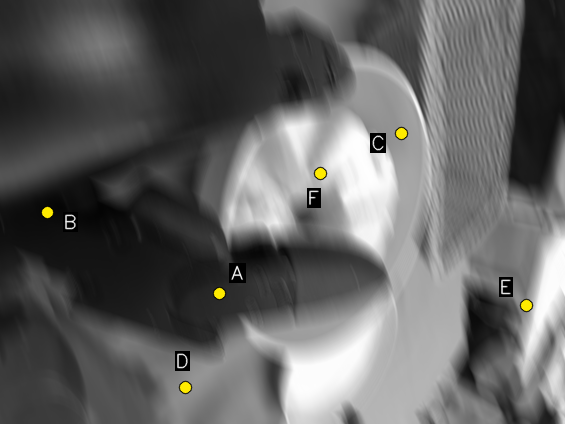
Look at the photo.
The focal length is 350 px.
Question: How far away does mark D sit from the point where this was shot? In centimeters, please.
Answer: approx. 29.2 cm

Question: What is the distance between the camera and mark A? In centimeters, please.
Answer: approx. 7.5 cm

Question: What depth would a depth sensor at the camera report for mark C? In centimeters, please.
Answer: approx. 27.9 cm

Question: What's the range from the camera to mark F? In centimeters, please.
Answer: approx. 22.0 cm

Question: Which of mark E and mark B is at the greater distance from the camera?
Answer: mark E

